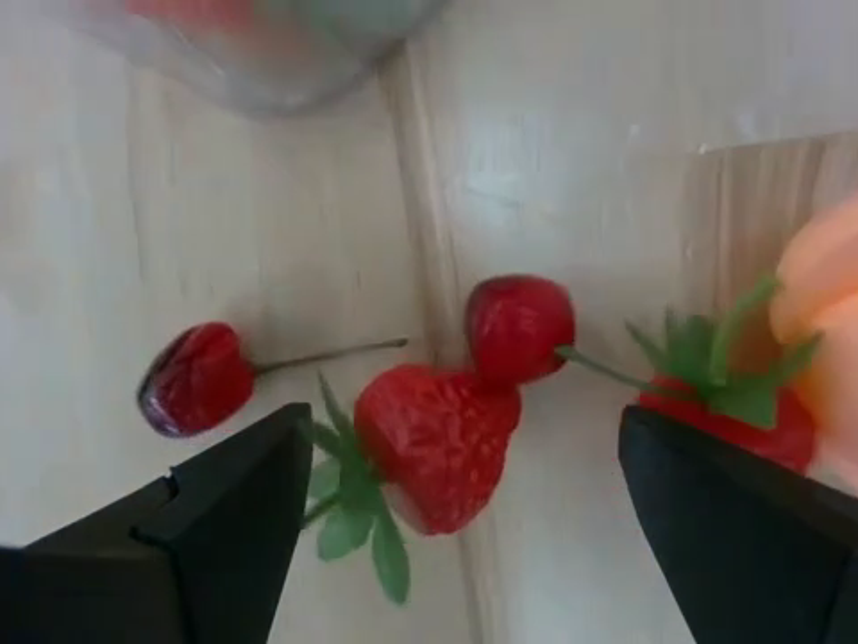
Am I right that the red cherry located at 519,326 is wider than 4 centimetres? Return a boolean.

false

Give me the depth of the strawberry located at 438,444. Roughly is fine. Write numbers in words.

eleven centimetres

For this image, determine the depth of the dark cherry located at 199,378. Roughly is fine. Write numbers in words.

eleven centimetres

